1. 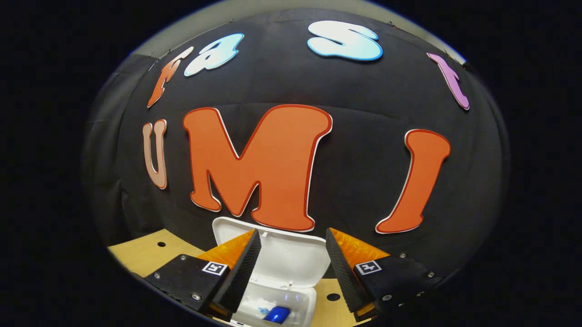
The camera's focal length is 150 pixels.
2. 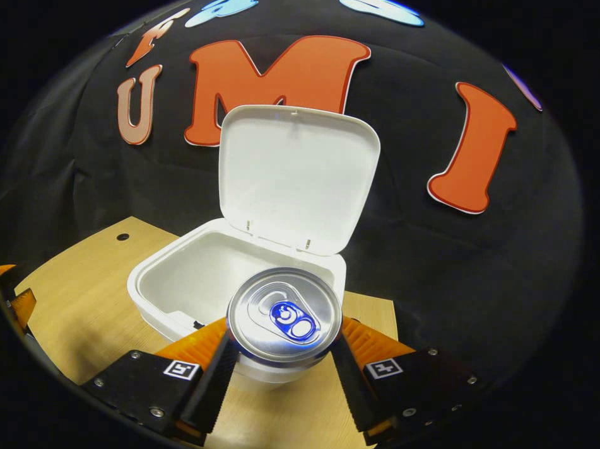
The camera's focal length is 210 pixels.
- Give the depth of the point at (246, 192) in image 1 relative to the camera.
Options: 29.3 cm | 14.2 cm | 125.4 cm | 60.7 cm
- 29.3 cm
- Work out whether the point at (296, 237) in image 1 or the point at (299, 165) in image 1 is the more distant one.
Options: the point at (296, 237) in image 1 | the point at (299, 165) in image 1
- the point at (299, 165) in image 1
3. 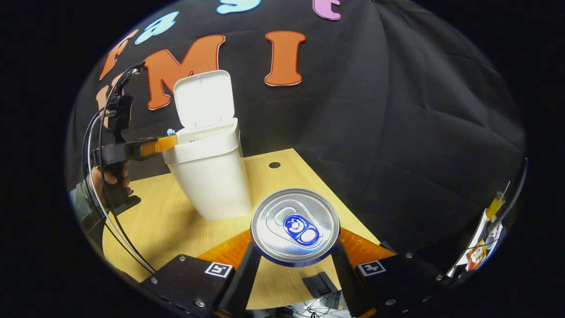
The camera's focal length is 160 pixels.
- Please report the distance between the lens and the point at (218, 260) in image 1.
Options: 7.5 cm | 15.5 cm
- 7.5 cm
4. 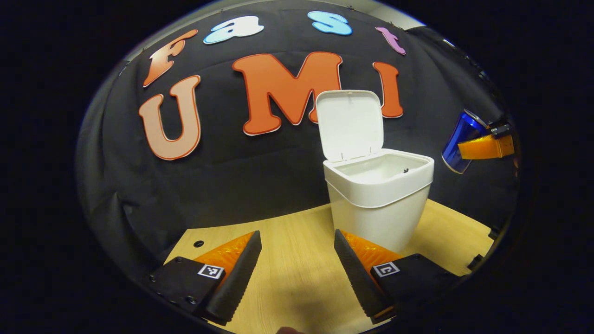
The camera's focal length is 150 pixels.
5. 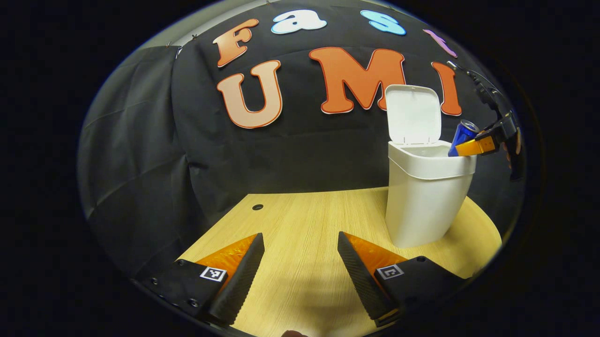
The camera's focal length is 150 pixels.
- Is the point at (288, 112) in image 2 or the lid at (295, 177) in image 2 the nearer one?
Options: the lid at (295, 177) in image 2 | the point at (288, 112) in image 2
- the point at (288, 112) in image 2
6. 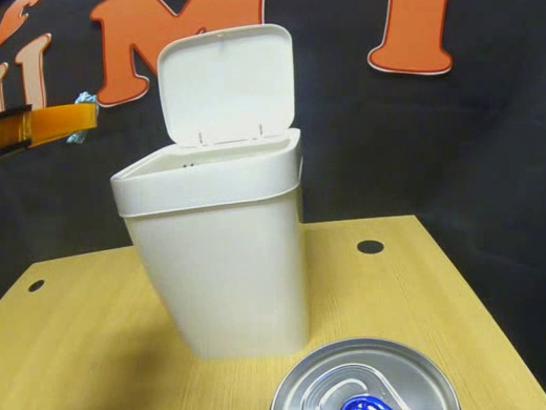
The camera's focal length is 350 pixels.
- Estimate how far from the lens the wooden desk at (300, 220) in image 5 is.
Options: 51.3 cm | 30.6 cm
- 51.3 cm
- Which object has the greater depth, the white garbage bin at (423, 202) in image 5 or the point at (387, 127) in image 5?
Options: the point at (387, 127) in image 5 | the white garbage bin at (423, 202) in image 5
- the point at (387, 127) in image 5
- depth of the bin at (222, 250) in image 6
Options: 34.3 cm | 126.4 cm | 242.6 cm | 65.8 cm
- 34.3 cm
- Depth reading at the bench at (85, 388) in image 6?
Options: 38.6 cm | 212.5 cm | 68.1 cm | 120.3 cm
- 38.6 cm
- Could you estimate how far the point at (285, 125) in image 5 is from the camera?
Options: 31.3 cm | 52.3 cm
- 52.3 cm
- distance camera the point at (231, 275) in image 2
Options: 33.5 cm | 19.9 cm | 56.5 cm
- 33.5 cm
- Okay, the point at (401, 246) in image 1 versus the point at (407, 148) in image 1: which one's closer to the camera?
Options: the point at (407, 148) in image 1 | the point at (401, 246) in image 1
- the point at (407, 148) in image 1
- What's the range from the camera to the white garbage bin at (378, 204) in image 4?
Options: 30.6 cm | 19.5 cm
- 19.5 cm
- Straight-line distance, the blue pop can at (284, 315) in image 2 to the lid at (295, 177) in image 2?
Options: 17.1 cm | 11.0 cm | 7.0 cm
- 17.1 cm
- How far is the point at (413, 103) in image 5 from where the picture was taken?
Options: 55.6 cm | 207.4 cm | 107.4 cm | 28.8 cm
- 28.8 cm
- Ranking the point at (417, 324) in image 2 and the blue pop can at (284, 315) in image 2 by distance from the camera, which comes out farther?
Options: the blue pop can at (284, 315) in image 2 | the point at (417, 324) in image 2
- the point at (417, 324) in image 2
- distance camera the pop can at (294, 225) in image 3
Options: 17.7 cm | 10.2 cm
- 10.2 cm
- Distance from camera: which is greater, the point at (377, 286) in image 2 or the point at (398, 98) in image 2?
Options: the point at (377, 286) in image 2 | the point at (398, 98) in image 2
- the point at (377, 286) in image 2
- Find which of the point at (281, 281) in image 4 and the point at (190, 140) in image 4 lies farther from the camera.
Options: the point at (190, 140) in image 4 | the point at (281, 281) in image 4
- the point at (190, 140) in image 4
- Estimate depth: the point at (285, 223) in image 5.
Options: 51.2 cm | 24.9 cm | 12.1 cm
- 51.2 cm
